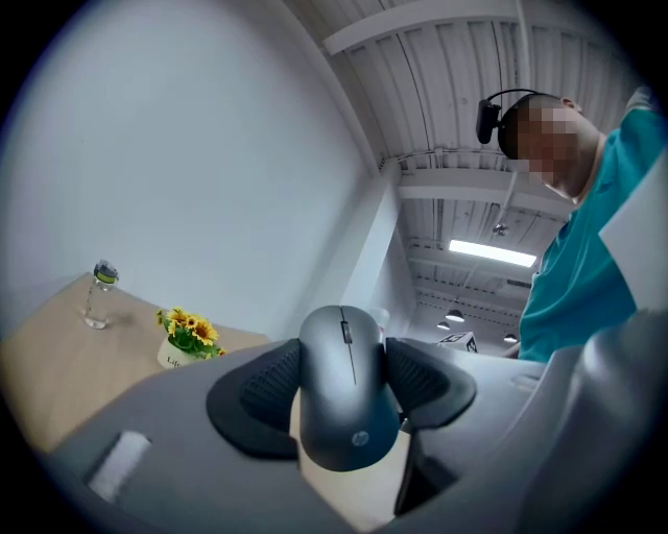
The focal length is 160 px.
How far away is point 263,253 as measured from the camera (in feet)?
2.852

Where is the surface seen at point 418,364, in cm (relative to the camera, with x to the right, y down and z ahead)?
(3.5, 4.3, 5.8)

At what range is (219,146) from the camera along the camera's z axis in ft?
1.789

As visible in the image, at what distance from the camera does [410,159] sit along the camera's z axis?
5.239ft

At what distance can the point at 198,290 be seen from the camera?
0.614 meters

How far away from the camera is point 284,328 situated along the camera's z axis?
108.2cm

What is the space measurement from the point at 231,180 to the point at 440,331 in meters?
5.446

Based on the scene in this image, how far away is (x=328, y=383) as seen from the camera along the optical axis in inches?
2.85

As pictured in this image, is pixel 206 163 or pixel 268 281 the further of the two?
pixel 268 281

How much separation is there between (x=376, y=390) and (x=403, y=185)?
6.730ft

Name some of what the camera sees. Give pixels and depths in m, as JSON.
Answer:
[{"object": "mouse", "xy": [349, 392], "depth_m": 0.069}]

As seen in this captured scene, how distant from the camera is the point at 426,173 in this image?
1566 mm

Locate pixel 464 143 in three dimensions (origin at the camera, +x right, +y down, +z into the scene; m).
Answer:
(1.315, -1.266, 1.104)

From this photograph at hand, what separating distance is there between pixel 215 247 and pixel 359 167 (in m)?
1.460

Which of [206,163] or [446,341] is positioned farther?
[206,163]

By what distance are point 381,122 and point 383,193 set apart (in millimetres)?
844

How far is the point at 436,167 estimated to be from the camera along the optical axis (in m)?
1.520

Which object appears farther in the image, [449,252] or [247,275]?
[449,252]
